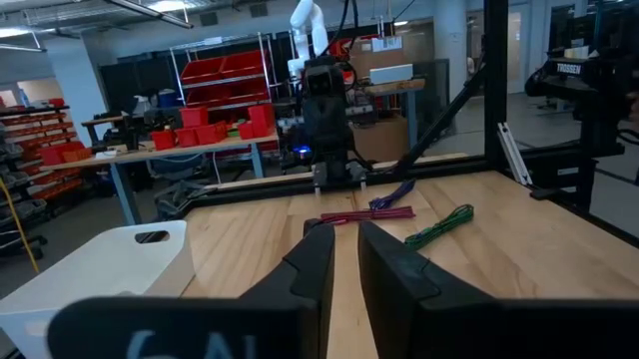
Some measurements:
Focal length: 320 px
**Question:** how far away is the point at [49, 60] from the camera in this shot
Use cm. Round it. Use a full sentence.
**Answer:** The z-distance from the camera to the point at [49, 60] is 464 cm.

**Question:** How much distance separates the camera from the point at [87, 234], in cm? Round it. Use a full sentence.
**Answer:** Relative to the camera, the point at [87, 234] sits at a depth of 307 cm.

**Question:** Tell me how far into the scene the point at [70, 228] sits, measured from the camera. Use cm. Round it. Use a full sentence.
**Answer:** Measured from the camera, the point at [70, 228] is 328 cm away.

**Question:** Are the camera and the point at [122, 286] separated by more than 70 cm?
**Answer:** no

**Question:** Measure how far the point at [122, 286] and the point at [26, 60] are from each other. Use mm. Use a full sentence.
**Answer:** Going straight from the point at [122, 286] to the point at [26, 60] covers 6066 mm.

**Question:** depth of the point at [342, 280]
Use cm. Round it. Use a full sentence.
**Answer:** The camera sees the point at [342, 280] at a depth of 43 cm.

